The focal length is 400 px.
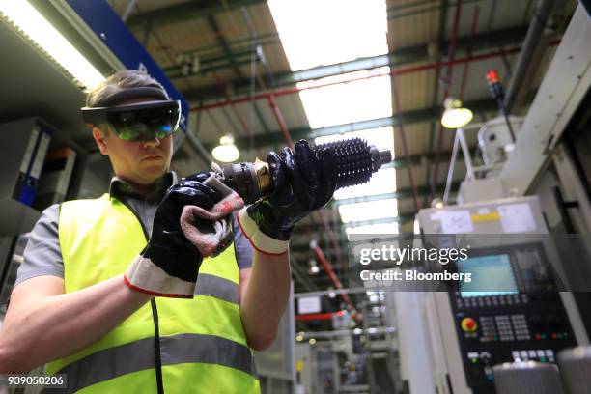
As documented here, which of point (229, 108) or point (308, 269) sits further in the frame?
point (308, 269)

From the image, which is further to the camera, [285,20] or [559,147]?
[285,20]

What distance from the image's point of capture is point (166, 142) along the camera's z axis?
1.01 meters

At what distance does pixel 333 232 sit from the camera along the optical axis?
10156 millimetres

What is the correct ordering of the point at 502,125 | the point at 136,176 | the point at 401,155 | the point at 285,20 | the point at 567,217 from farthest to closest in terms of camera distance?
the point at 401,155, the point at 285,20, the point at 502,125, the point at 567,217, the point at 136,176

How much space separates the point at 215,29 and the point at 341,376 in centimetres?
968

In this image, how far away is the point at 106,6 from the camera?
5.20 ft

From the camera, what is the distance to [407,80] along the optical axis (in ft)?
18.7

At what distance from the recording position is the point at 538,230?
73.0 inches

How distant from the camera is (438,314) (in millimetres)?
1763

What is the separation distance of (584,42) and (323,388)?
28.4 feet

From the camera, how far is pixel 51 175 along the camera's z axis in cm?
182

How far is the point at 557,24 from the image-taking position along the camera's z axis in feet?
12.5

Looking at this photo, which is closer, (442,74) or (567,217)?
(567,217)

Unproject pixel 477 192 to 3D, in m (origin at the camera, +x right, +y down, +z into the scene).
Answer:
(1.13, -0.03, 2.50)

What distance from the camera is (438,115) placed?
626cm

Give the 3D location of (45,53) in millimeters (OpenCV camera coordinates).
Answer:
(-918, -528, 1477)

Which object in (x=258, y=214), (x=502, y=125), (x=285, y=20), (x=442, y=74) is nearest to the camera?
(x=258, y=214)

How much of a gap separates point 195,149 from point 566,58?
5260 mm

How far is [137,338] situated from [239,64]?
4.73 metres

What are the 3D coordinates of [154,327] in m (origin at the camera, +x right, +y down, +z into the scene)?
(-0.27, 0.25, 0.78)

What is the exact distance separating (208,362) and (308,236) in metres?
10.0

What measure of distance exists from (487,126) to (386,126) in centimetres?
308
